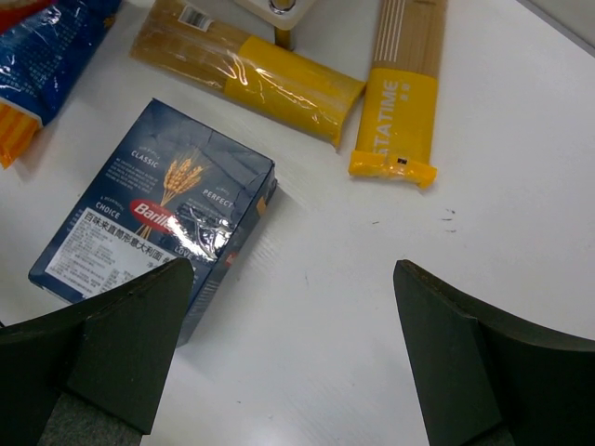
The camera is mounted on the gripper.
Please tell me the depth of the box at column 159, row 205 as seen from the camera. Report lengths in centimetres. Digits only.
32.7
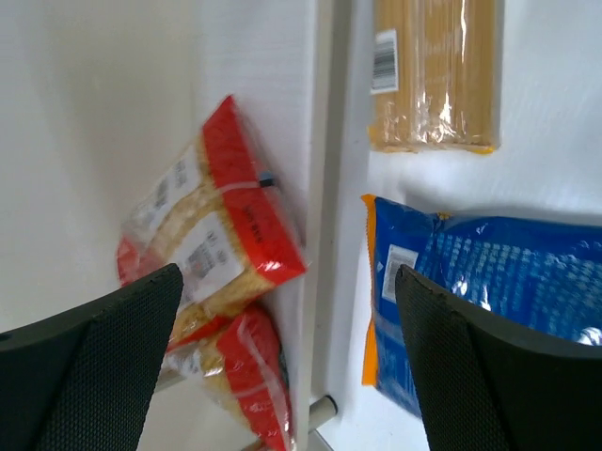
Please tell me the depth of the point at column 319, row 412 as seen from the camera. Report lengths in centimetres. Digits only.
41.5
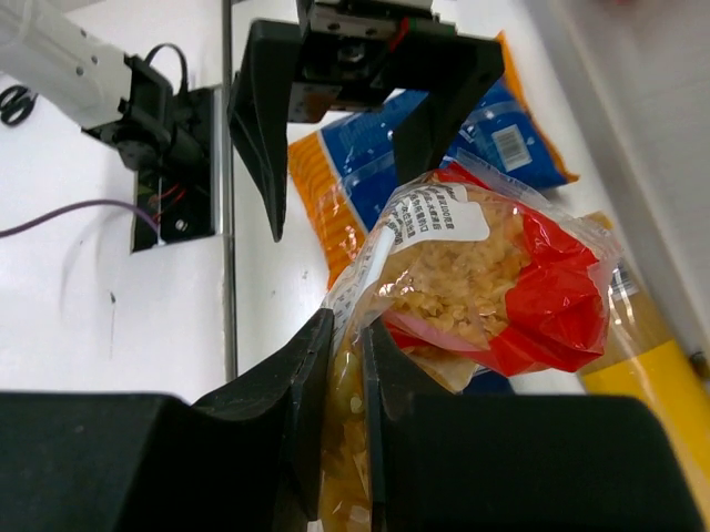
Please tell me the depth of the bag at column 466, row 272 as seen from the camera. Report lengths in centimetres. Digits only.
14.4
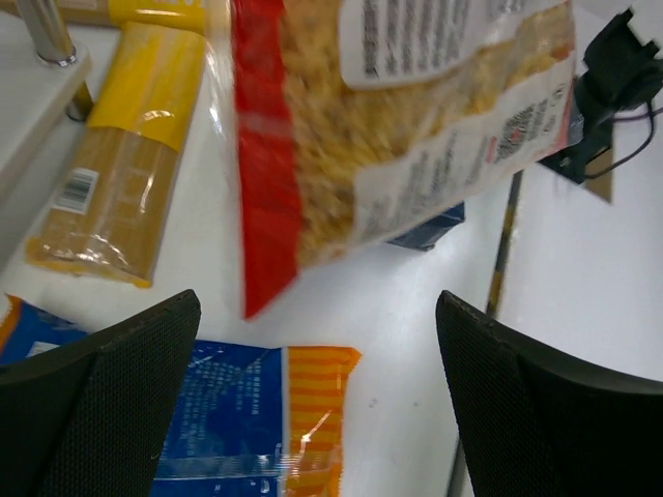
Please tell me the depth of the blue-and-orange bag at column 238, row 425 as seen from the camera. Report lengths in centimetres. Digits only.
27.2
